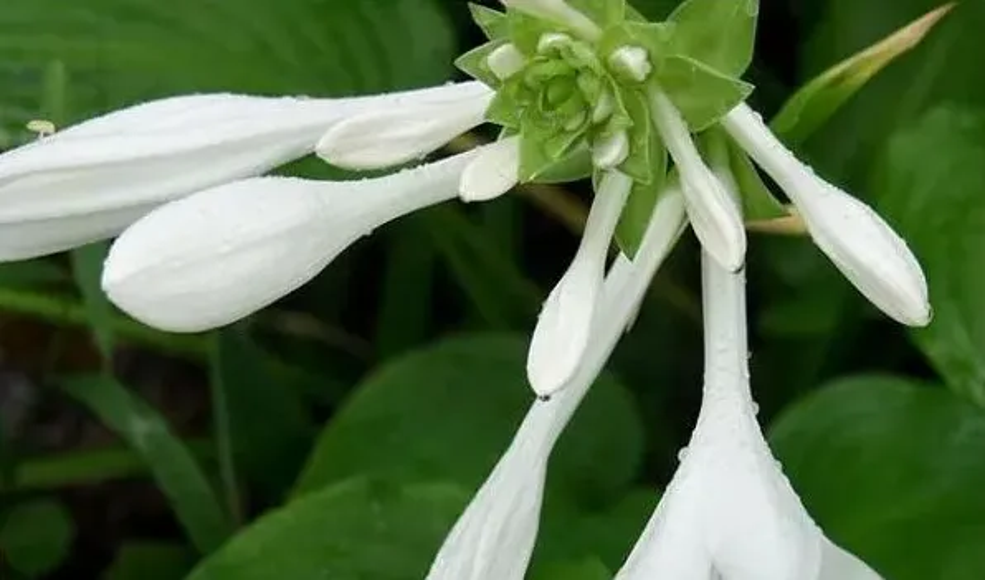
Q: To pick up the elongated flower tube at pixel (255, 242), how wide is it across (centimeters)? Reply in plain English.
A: The estimated width of the elongated flower tube at pixel (255, 242) is 2.4 cm.
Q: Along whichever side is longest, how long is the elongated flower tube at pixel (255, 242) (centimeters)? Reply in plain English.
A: The longest visible dimension of the elongated flower tube at pixel (255, 242) is 7.6 cm.
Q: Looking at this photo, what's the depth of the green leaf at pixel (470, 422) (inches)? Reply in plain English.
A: Seen from the camera, the green leaf at pixel (470, 422) lies at a depth of 31.3 in.
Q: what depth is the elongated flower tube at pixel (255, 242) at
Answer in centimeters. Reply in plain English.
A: Measured from the camera, the elongated flower tube at pixel (255, 242) is 54.4 cm away.
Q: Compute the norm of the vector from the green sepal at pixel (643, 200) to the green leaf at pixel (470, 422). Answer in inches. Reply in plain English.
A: Between the green sepal at pixel (643, 200) and the green leaf at pixel (470, 422), the distance is 8.8 in.
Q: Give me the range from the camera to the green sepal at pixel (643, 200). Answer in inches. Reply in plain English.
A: In camera coordinates, the green sepal at pixel (643, 200) has a depth of 22.9 in.
